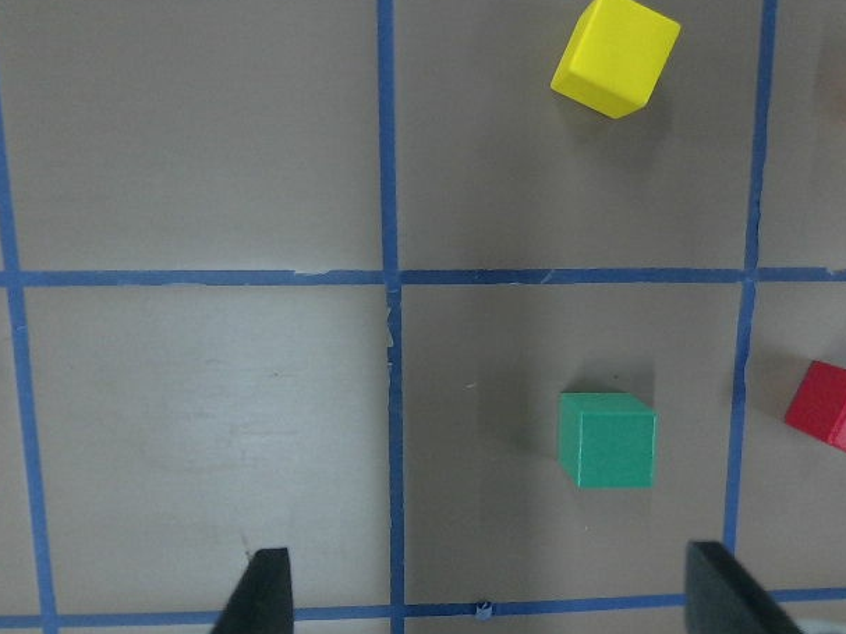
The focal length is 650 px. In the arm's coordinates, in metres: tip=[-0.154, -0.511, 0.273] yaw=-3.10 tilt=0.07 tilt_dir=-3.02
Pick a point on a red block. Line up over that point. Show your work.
Red block: at (834, 407)
Going straight down, the gripper lands at: (426, 369)
Error right in the picture ≈ 0.261 m
Error up in the picture ≈ -0.027 m
Picture right, in the arm's axes = (cos(yaw), sin(yaw)) = (cos(-3.10), sin(-3.10)) = (-0.999, -0.042)
Picture up, in the arm's axes = (-sin(yaw), cos(yaw)) = (0.042, -0.999)
Move = error right × picture right + error up × picture up = 0.261 × (-0.999, -0.042) + (-0.027) × (0.042, -0.999) = (-0.262, 0.016) m
Target = tip + move = (-0.154, -0.511) + (-0.262, 0.016) = (-0.416, -0.495) m
Distance to move = √((-0.262)² + 0.016²) = 0.262 m
Lined up before the move (within 0.02 m)? 0.262 ≥ 0.02, so no
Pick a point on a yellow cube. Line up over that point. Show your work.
Yellow cube: at (619, 46)
Going straight down, the gripper lands at: (426, 369)
Error right in the picture ≈ 0.110 m
Error up in the picture ≈ 0.191 m
Picture right, in the arm's axes = (cos(yaw), sin(yaw)) = (cos(-3.10), sin(-3.10)) = (-0.999, -0.042)
Picture up, in the arm's axes = (-sin(yaw), cos(yaw)) = (0.042, -0.999)
Move = error right × picture right + error up × picture up = 0.110 × (-0.999, -0.042) + 0.191 × (0.042, -0.999) = (-0.102, -0.195) m
Target = tip + move = (-0.154, -0.511) + (-0.102, -0.195) = (-0.256, -0.706) m
Distance to move = √((-0.102)² + (-0.195)²) = 0.220 m
Lined up before the move (within 0.02 m)? 0.220 ≥ 0.02, so no
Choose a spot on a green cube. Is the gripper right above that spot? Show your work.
Green cube: at (606, 429)
Going straight down, the gripper lands at: (426, 369)
Error right in the picture ≈ 0.108 m
Error up in the picture ≈ -0.033 m
Picture right, in the arm's axes = (cos(yaw), sin(yaw)) = (cos(-3.10), sin(-3.10)) = (-0.999, -0.042)
Picture up, in the arm's axes = (-sin(yaw), cos(yaw)) = (0.042, -0.999)
Move = error right × picture right + error up × picture up = 0.108 × (-0.999, -0.042) + (-0.033) × (0.042, -0.999) = (-0.109, 0.028) m
Target = tip + move = (-0.154, -0.511) + (-0.109, 0.028) = (-0.263, -0.483) m
Distance to move = √((-0.109)² + 0.028²) = 0.113 m
Lined up (within 0.02 m)? 0.113 ≥ 0.02, so no
